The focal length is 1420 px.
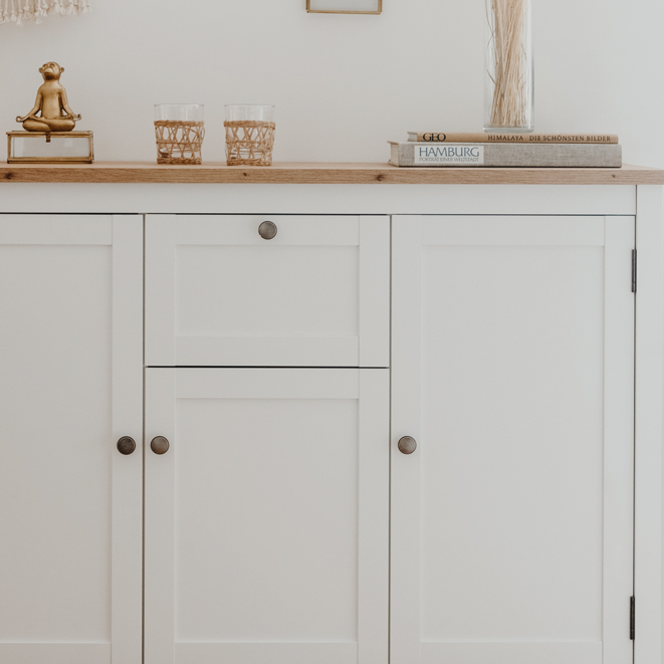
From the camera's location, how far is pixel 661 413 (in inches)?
103

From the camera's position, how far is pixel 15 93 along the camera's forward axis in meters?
2.82

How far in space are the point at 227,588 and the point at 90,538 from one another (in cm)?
25

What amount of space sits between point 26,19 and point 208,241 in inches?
27.6

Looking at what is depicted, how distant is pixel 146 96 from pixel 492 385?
922mm

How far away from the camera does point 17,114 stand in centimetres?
283

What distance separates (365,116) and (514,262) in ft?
1.78

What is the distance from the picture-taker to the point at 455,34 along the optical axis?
2846 mm

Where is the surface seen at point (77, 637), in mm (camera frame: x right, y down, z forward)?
(-447, 536, 2500)

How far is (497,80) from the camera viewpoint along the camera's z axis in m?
2.64

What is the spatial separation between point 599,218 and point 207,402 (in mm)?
753

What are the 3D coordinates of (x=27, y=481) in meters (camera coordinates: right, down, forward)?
(-0.53, 0.26, 2.47)

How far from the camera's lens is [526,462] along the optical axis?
8.23 feet

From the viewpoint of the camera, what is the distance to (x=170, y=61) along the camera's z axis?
2822 millimetres

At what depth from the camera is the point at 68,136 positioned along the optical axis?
101 inches

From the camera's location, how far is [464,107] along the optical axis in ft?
9.36

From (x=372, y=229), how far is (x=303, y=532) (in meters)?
0.54

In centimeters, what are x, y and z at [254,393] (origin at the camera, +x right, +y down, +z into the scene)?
(-14, 11, 248)
